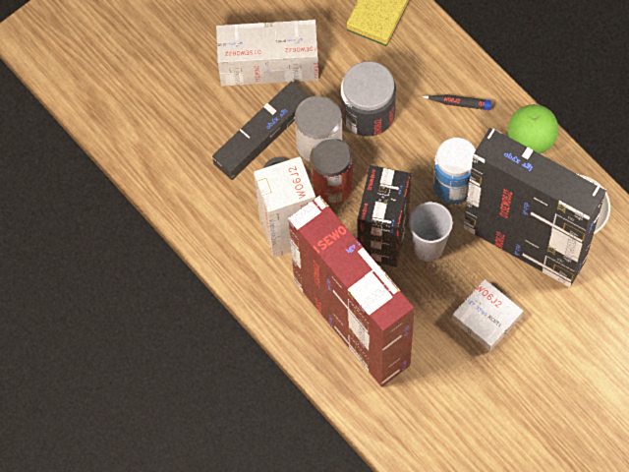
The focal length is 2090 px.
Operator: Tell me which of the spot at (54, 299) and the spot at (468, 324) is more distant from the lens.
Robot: The spot at (54, 299).
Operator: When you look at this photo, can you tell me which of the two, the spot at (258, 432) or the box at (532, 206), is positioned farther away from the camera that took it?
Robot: The spot at (258, 432).
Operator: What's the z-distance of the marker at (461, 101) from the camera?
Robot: Approximately 339 centimeters.
